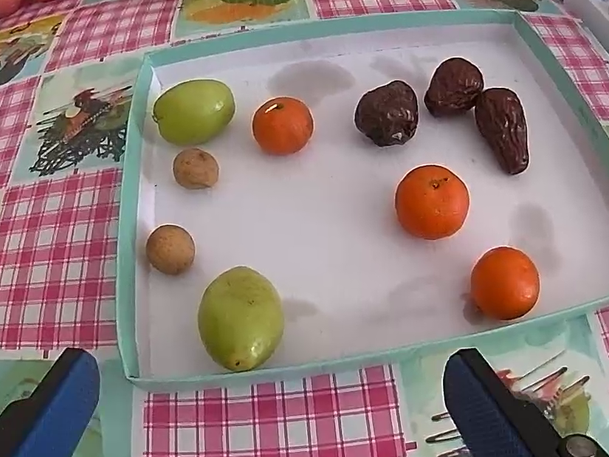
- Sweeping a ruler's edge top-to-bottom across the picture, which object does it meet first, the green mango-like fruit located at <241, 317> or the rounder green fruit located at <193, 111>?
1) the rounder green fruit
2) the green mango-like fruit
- 1
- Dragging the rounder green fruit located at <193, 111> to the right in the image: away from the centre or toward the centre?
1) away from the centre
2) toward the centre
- 2
